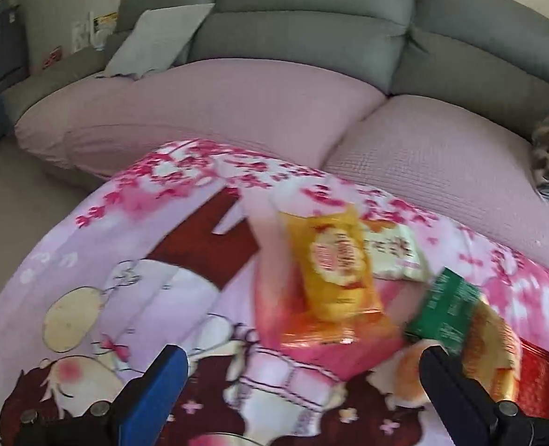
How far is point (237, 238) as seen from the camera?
0.805 feet

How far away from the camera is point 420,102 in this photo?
24.49 inches

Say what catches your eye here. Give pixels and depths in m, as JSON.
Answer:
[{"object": "yellow snack pack", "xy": [335, 269], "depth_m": 0.180}]

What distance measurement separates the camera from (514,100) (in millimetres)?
536

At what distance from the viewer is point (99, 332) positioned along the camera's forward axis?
0.175 meters

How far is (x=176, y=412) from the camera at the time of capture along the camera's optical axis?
0.147 metres

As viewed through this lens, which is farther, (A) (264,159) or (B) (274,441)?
(A) (264,159)

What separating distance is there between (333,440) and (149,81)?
36.11 inches

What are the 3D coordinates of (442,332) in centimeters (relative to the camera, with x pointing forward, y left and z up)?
(16.5, -11.8, -7.4)

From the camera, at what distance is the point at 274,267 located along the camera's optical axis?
22.4 cm

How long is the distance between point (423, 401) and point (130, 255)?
251mm

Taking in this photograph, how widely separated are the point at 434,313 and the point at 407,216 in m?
0.128

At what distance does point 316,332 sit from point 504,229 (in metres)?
0.298

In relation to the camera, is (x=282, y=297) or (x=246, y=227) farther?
(x=246, y=227)

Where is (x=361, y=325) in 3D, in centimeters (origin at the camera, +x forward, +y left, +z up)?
(16.7, -5.5, -6.4)

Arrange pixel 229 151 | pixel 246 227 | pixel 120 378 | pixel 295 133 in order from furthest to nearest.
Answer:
pixel 295 133
pixel 229 151
pixel 246 227
pixel 120 378

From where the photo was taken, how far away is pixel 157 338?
0.582 ft

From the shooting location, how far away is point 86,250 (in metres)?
0.235
